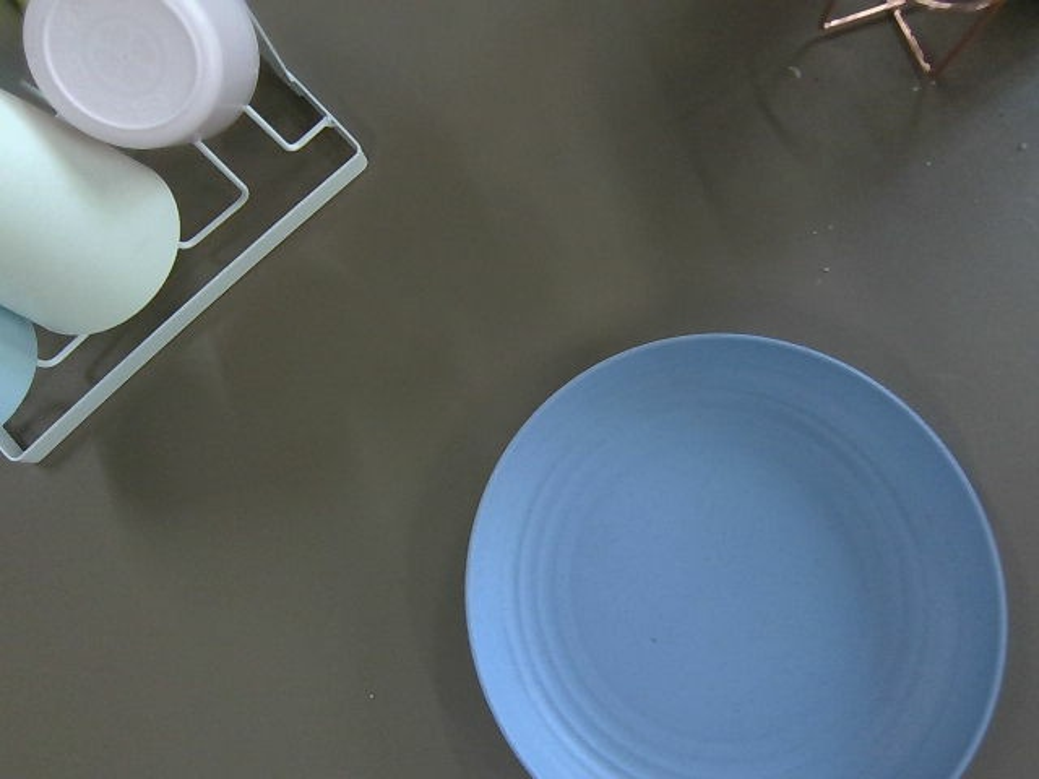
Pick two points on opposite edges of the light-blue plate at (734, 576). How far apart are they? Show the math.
Real size ≈ 22.7 cm
Opposite edges: (469, 556), (997, 556)
Size in the image = 997 - 469 = 528 px
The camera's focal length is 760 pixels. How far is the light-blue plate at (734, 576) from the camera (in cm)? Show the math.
Depth = focal length × real size / size in the image = 760 × 22.7 / 528 = 32.7 cm
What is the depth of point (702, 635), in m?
0.34
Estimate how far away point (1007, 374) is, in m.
0.36
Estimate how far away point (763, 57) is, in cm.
39.0
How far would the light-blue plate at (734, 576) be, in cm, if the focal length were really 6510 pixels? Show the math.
Depth = focal length × real size / size in the image = 6510 × 22.7 / 528 = 279.9 cm
